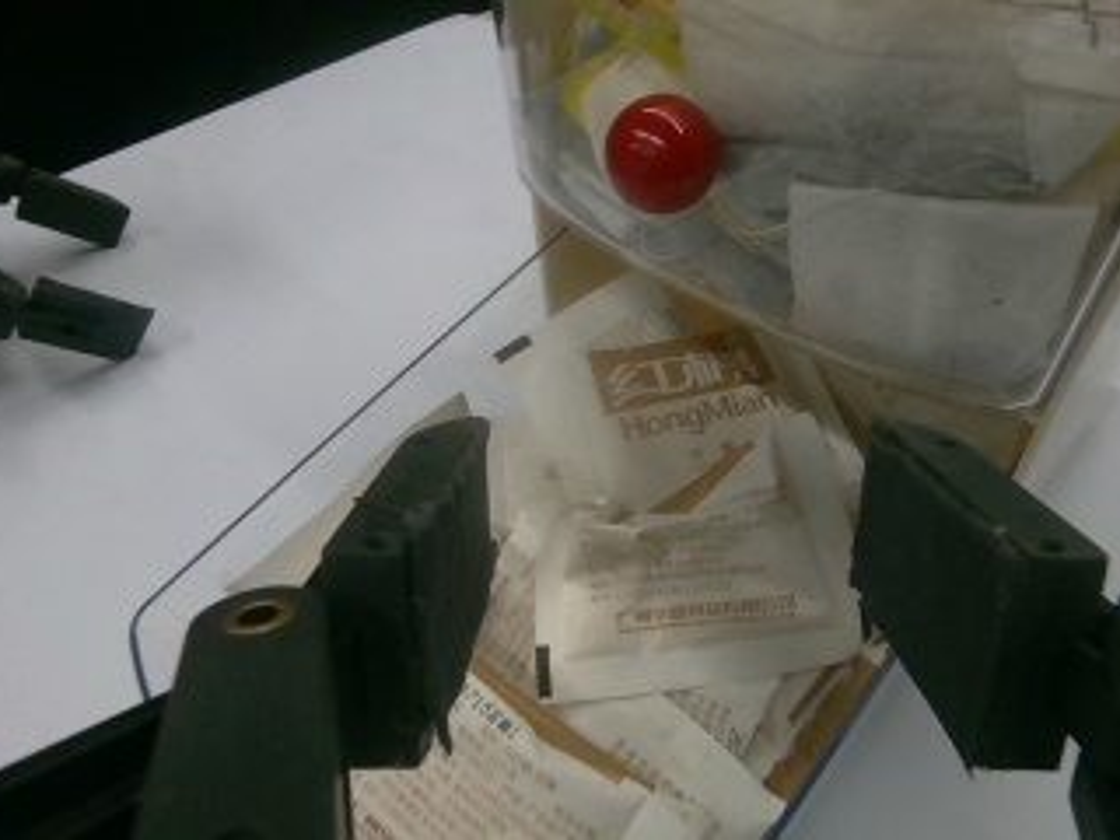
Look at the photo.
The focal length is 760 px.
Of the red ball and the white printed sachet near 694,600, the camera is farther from the white printed sachet.
